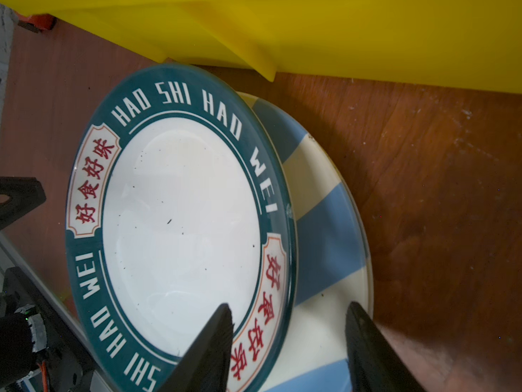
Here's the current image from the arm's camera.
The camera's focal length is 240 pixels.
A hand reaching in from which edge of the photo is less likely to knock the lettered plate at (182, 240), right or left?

Right

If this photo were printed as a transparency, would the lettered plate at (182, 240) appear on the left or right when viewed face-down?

Right

